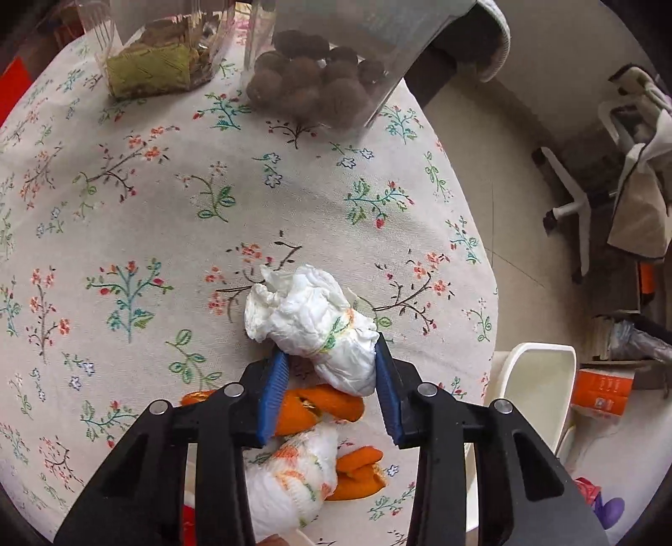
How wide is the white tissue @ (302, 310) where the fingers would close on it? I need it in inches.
about 1.3 in
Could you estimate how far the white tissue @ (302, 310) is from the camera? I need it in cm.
about 10.0 cm
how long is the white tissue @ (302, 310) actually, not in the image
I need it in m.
about 0.061 m
